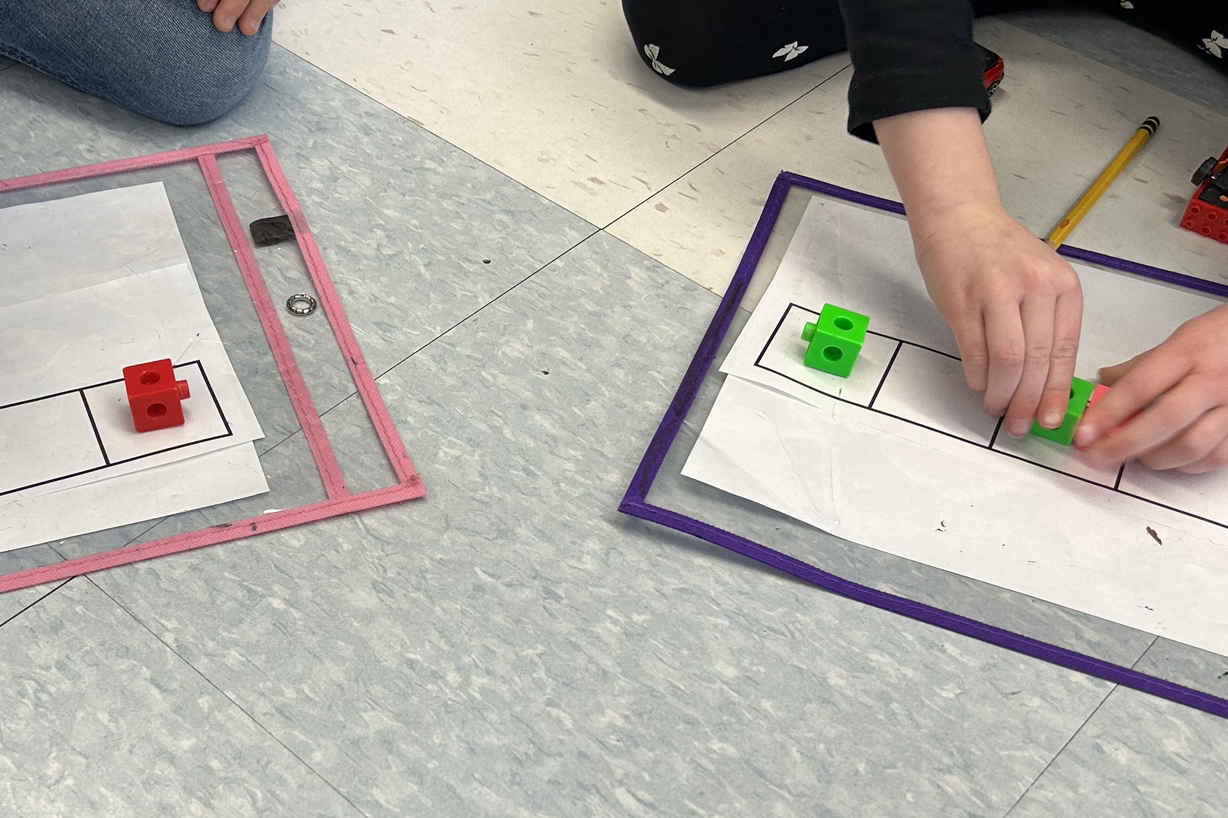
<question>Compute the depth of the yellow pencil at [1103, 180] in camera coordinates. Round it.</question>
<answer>Approximately 84 cm.</answer>
